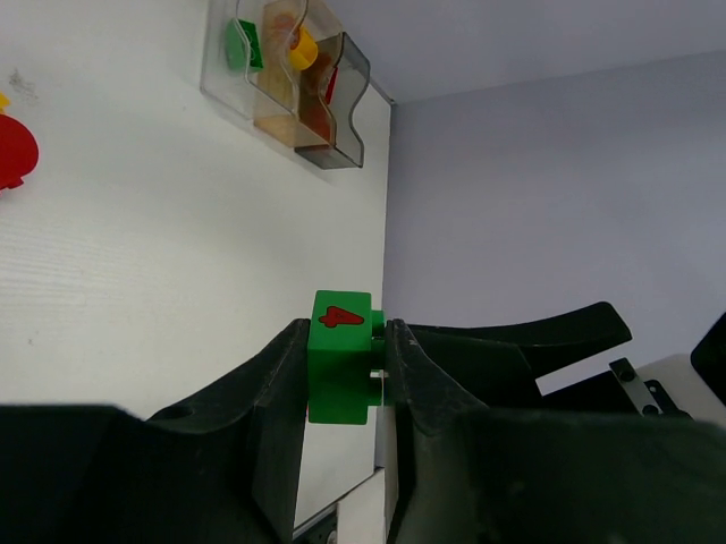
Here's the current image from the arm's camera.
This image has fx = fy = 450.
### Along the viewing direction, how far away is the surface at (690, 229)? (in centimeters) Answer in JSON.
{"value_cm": 66.4}

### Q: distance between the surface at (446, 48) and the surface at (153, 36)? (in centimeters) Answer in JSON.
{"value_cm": 47.7}

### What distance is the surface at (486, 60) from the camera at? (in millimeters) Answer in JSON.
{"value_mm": 733}

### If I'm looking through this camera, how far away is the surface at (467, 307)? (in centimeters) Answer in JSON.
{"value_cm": 80.4}

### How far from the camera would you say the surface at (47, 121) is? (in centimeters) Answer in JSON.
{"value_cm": 31.1}

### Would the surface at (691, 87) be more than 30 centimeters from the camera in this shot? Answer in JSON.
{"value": true}

